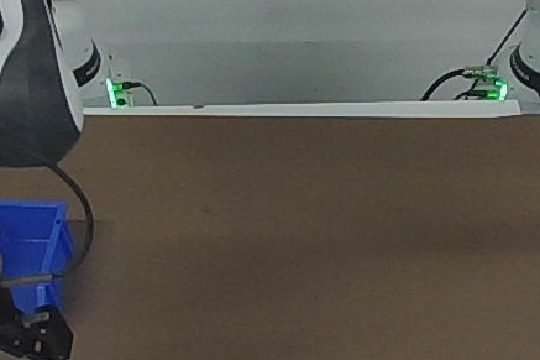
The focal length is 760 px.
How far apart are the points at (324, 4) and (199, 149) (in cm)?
77.3
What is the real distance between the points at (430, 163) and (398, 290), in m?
0.248
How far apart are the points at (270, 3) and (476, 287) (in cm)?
102.5
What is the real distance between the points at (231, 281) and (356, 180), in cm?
26.4
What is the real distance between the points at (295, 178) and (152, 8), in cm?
84.6
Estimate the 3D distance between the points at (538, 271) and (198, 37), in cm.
113.1
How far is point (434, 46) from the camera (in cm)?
191.9
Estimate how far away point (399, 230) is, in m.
1.112
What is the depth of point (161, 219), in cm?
111.5
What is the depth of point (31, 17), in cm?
61.6
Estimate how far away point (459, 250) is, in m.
1.096
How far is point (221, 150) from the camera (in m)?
1.201
